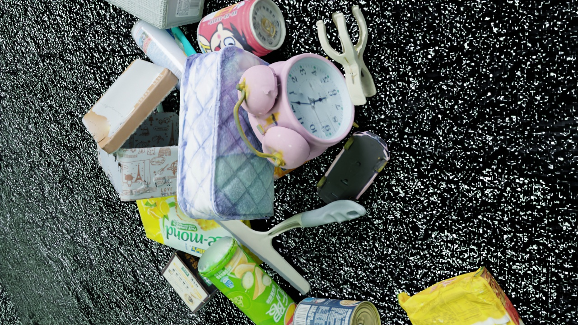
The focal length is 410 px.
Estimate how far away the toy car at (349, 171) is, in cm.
50.8
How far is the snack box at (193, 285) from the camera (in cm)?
84.0
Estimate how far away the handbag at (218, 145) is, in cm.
48.6
